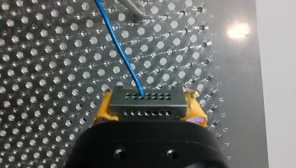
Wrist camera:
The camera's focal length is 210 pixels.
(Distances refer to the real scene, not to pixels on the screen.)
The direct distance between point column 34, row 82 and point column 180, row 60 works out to 0.199 meters.
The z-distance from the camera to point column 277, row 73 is 0.294 meters.
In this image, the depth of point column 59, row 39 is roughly 0.274 meters.
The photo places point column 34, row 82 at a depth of 0.285 meters.
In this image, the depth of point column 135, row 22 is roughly 0.281 meters.
